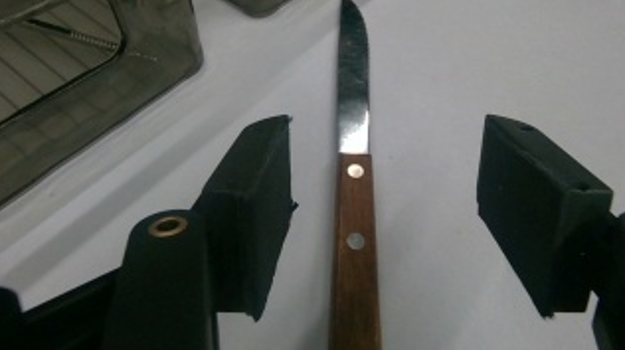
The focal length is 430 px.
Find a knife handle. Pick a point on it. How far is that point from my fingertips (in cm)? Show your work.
Where the fingertips would meet: pixel (387, 145), depth ≈ 11.2 cm
Knife handle: pixel (355, 299), depth ≈ 13.1 cm
Ahead = object depth - fingertip depth = 13.1 - 11.2 = 1.9 cm
Right of the fingertips ≈ -0.8 cm
Down from the fingertips ≈ 4.9 cm
Straight-line distance = √(ahead² + right² + down²) = √(1.9² + (-0.8)² + 4.9²) = 5.3 cm
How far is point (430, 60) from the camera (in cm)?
21.1
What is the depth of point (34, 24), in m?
0.19
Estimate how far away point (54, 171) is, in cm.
15.6
